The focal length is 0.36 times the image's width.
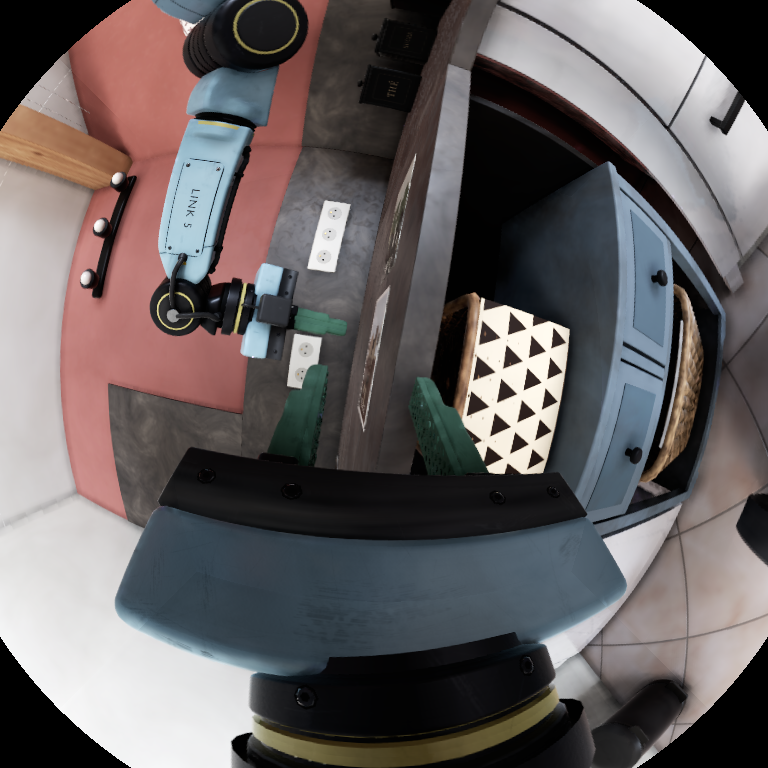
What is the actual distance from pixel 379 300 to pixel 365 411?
139 millimetres

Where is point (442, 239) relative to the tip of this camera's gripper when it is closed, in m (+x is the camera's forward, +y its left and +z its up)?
(0.014, -0.047, 0.099)

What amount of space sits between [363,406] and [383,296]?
0.126 metres

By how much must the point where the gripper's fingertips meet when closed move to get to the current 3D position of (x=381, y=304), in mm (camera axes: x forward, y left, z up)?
(150, -5, 91)

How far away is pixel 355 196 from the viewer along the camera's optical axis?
0.700 m

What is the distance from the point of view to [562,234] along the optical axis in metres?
0.306

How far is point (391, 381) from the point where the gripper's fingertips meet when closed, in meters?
0.031

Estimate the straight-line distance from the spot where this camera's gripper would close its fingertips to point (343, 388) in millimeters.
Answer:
643

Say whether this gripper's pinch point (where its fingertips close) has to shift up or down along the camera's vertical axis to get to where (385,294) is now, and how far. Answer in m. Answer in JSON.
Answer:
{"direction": "up", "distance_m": 0.096}

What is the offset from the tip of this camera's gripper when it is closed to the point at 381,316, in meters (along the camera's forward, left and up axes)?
(0.131, -0.005, 0.072)

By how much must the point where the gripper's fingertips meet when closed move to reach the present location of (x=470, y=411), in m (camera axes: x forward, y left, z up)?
(0.122, -0.096, -0.027)

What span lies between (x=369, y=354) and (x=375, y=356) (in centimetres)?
6.3

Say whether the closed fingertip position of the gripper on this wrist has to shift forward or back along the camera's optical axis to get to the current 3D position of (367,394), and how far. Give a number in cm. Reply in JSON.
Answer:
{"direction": "forward", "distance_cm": 14.2}

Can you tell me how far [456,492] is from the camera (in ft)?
0.208

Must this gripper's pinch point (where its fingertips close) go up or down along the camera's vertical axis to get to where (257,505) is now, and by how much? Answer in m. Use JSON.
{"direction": "down", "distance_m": 0.024}

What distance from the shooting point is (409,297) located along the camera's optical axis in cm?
17.0

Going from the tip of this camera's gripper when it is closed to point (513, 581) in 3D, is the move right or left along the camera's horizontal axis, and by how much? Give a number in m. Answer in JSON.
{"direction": "right", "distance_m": 0.033}

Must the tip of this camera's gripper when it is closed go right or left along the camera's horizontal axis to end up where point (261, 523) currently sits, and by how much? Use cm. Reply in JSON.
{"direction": "left", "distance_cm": 1.6}

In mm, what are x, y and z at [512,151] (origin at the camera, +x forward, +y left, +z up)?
(264, -182, 329)

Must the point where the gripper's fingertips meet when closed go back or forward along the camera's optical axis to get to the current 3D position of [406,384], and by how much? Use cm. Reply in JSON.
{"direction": "forward", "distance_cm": 2.6}
